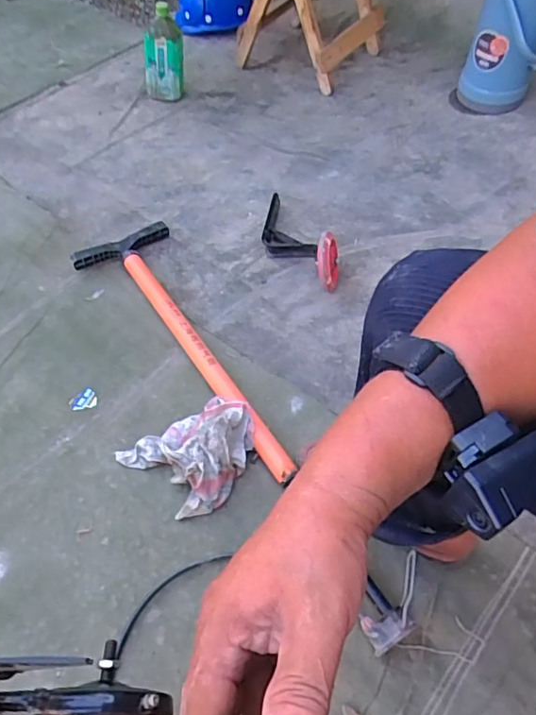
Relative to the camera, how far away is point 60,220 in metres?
1.133

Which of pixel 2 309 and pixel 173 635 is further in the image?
pixel 2 309

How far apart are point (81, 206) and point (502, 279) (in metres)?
1.051

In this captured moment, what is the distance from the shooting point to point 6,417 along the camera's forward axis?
33.06 inches

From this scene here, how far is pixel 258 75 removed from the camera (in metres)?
1.467

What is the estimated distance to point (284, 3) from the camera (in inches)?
56.26

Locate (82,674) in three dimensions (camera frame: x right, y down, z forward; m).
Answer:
(-0.230, 0.392, 0.647)

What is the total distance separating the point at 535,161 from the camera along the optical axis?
121.9 centimetres

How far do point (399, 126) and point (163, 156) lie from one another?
57.3cm

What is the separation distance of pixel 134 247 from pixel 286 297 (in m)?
0.329

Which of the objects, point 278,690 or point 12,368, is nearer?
point 278,690

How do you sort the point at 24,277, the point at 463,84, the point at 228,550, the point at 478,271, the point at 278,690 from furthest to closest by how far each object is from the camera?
the point at 463,84 > the point at 24,277 > the point at 228,550 > the point at 478,271 > the point at 278,690

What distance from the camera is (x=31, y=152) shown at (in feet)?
4.121

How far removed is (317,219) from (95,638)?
865 mm

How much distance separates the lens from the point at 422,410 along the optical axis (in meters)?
0.281

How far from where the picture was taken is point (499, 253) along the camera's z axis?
0.320 m

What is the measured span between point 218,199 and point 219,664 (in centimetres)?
105.7

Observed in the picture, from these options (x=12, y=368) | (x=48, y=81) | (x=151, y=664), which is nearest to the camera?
(x=151, y=664)

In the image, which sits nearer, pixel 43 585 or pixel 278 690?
pixel 278 690

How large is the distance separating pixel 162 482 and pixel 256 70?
1.195m

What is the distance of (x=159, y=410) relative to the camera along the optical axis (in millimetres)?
862

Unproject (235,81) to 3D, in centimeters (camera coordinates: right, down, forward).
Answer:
(-9.0, -74.3, 144.2)

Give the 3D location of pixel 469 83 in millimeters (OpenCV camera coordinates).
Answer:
(467, -636, 1266)
